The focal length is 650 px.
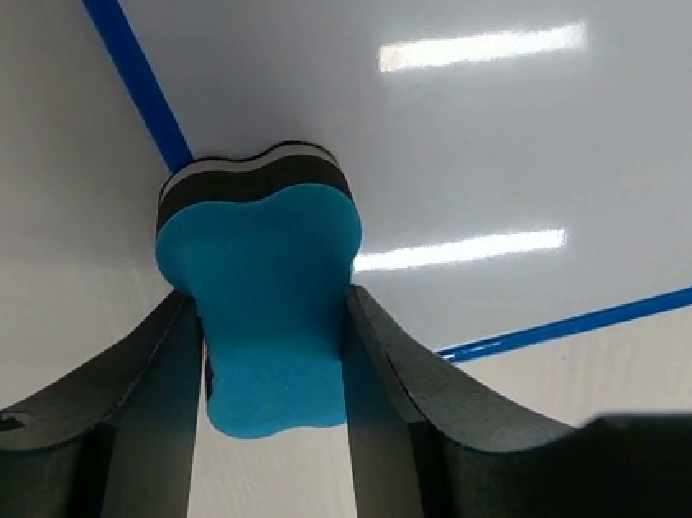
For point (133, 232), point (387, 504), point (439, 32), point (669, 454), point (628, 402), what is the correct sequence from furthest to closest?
1. point (628, 402)
2. point (133, 232)
3. point (439, 32)
4. point (387, 504)
5. point (669, 454)

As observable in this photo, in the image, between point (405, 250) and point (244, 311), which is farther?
point (405, 250)

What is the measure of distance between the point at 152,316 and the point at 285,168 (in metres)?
0.04

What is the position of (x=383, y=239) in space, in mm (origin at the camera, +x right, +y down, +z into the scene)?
(9, -5, 159)

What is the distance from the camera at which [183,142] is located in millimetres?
136

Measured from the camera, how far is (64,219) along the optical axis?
14.6 cm

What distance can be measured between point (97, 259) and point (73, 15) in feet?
0.20

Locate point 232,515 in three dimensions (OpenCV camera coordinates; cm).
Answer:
(-4.1, 9.1, 23.2)

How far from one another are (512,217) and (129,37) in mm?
96

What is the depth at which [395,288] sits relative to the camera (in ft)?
0.56

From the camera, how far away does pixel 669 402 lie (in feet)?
0.69

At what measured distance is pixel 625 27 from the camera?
132mm

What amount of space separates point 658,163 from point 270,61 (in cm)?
9.2

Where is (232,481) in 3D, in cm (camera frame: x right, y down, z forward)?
(-3.8, 7.4, 21.8)

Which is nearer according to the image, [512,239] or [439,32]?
[439,32]

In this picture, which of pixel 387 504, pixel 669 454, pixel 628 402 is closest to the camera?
pixel 669 454

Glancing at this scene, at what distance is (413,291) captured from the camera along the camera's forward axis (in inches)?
6.74

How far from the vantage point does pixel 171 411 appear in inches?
3.74

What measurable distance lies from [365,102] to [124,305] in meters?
0.08

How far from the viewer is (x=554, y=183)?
0.15 m

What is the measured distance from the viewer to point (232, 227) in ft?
0.42

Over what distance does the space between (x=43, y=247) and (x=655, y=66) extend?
0.469 feet

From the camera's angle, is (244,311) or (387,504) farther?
(244,311)
